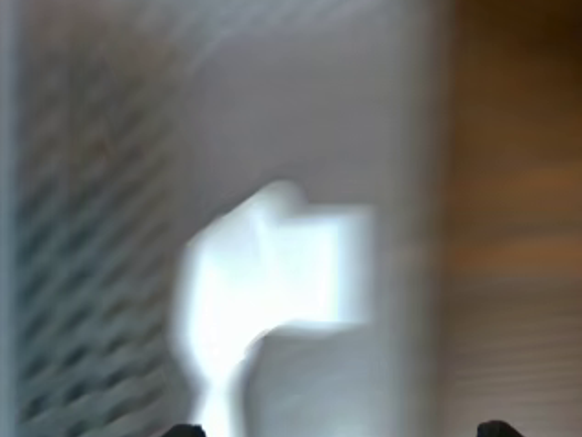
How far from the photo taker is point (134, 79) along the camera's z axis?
27.6 centimetres

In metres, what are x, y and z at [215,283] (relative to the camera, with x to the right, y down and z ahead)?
(-0.032, 0.028, 0.259)

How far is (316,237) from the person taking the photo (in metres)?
0.241

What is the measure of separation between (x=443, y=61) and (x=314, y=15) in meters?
0.056

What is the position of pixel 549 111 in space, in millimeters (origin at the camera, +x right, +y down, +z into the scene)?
(95, -39, 214)

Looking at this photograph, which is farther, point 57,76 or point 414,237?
point 57,76

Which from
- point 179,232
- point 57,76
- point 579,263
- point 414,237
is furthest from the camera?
point 57,76

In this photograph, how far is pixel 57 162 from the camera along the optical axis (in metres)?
0.293

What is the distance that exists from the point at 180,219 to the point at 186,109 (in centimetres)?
4.8

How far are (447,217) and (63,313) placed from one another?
18.5cm

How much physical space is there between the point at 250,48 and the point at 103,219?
0.103 metres

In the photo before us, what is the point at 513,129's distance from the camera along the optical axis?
8.60 inches

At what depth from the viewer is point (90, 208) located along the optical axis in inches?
11.19

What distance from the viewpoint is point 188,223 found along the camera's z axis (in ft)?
0.869

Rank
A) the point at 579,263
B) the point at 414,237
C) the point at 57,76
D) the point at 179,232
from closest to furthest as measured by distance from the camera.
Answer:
the point at 579,263
the point at 414,237
the point at 179,232
the point at 57,76

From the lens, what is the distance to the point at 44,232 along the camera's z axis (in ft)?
0.965

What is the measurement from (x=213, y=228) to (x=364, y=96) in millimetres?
85

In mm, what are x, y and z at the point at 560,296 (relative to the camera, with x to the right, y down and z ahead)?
(99, 29, 211)

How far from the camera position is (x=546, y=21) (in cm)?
21.5

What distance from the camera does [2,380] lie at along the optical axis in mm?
301

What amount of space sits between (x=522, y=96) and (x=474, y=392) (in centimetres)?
11.3

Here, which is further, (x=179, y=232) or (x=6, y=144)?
(x=6, y=144)
